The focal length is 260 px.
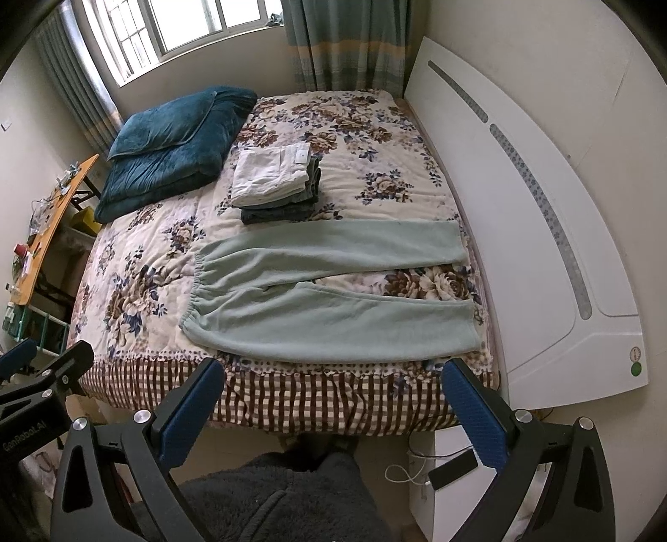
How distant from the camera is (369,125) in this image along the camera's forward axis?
1.164m

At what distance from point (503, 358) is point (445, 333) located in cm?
25.1

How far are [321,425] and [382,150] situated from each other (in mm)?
1100

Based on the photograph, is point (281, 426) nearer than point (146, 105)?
Yes

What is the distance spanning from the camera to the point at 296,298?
0.750 metres

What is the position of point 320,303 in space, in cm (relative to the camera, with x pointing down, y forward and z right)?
(9.5, 75.0, -3.7)

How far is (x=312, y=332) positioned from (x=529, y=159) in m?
0.837

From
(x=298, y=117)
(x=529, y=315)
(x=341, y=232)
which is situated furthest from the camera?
(x=298, y=117)

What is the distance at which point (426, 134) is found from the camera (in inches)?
45.75

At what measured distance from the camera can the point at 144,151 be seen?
977 millimetres

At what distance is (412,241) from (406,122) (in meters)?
0.811

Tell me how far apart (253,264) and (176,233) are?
0.394 meters

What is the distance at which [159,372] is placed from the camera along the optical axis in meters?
0.636

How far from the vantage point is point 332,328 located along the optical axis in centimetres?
71.9

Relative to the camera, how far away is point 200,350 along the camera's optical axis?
2.278 ft

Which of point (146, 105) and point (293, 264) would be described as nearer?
point (293, 264)

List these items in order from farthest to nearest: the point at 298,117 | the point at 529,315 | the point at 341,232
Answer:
the point at 298,117, the point at 341,232, the point at 529,315

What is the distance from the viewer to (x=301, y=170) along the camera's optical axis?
777 millimetres

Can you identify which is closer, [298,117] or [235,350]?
[235,350]

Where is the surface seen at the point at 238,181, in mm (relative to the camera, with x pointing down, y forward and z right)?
(-312, 808, -327)

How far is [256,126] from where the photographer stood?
1.197 meters

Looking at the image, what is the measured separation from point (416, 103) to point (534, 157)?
38.64 inches

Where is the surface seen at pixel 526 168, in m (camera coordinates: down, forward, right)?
(-0.314, 0.563, 0.576)
